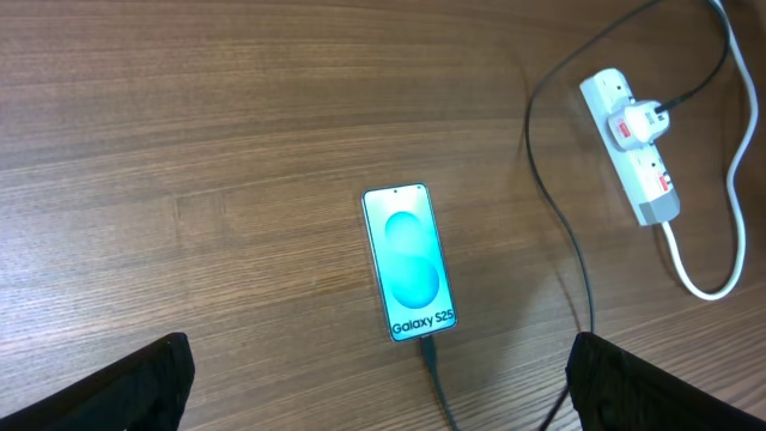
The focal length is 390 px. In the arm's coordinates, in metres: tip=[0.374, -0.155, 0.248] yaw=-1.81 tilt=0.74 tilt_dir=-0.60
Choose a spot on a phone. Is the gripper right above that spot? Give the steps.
Phone: pixel (411, 269)
Spot straight below the gripper: (289, 317)
Gap right in the picture ≈ 0.111 m
Gap up in the picture ≈ 0.046 m
Picture right, in the arm's axes = (cos(yaw), sin(yaw)) = (cos(-1.81), sin(-1.81)) = (-0.237, -0.972)
Picture up, in the arm's axes = (-sin(yaw), cos(yaw)) = (0.972, -0.237)
Move = gap right × picture right + gap up × picture up = 0.111 × (-0.237, -0.972) + 0.046 × (0.972, -0.237) = (0.018, -0.119) m
Target = tip + move = (0.374, -0.155) + (0.018, -0.119) = (0.392, -0.274) m
Length of the move = √(0.018² + (-0.119)²) = 0.120 m
Lined up (within 0.02 m)? 0.120 ≥ 0.02, so no
